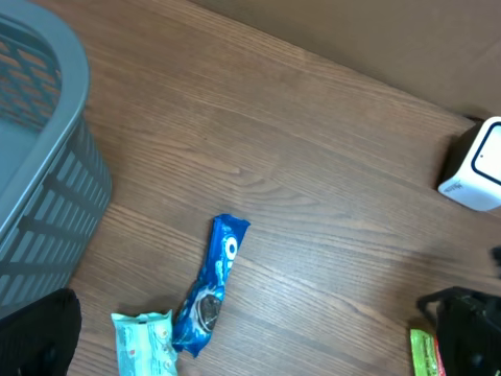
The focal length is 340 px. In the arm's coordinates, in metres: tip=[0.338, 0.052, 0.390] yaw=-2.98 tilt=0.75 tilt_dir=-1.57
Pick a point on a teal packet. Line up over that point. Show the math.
Teal packet: at (146, 353)
Spot straight below the gripper: (211, 292)
Gap right in the image ≈ -0.076 m
Gap up in the image ≈ -0.072 m
Image right, in the arm's axes = (cos(yaw), sin(yaw)) = (cos(-2.98), sin(-2.98)) = (-0.987, -0.161)
Image up, in the arm's axes = (-sin(yaw), cos(yaw)) = (0.161, -0.987)
Move = gap right × image right + gap up × image up = -0.076 × (-0.987, -0.161) + (-0.072) × (0.161, -0.987) = (0.063, 0.083) m
Goal = tip + move = (0.338, 0.052) + (0.063, 0.083) = (0.401, 0.135) m
Distance to move = √(0.063² + 0.083²) = 0.104 m
Already lined up (within 0.02 m)? 0.104 ≥ 0.02, so no
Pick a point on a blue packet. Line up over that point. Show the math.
Blue packet: at (197, 316)
Spot straight below the gripper: (211, 292)
Gap right in the image ≈ -0.016 m
Gap up in the image ≈ -0.030 m
Image right, in the arm's axes = (cos(yaw), sin(yaw)) = (cos(-2.98), sin(-2.98)) = (-0.987, -0.161)
Image up, in the arm's axes = (-sin(yaw), cos(yaw)) = (0.161, -0.987)
Move = gap right × image right + gap up × image up = -0.016 × (-0.987, -0.161) + (-0.030) × (0.161, -0.987) = (0.011, 0.032) m
Goal = tip + move = (0.338, 0.052) + (0.011, 0.032) = (0.349, 0.084) m
Distance to move = √(0.011² + 0.032²) = 0.034 m
Already lined up (within 0.02 m)? 0.034 ≥ 0.02, so no
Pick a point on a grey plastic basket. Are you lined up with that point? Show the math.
Grey plastic basket: at (15, 178)
Spot straight below the gripper: (211, 292)
Gap right in the image ≈ -0.136 m
Gap up in the image ≈ 0.072 m
Image right, in the arm's axes = (cos(yaw), sin(yaw)) = (cos(-2.98), sin(-2.98)) = (-0.987, -0.161)
Image up, in the arm's axes = (-sin(yaw), cos(yaw)) = (0.161, -0.987)
Move = gap right × image right + gap up × image up = -0.136 × (-0.987, -0.161) + 0.072 × (0.161, -0.987) = (0.146, -0.049) m
Goal = tip + move = (0.338, 0.052) + (0.146, -0.049) = (0.484, 0.003) m
Distance to move = √(0.146² + (-0.049)²) = 0.154 m
Lined up (within 0.02 m)? 0.154 ≥ 0.02, so no
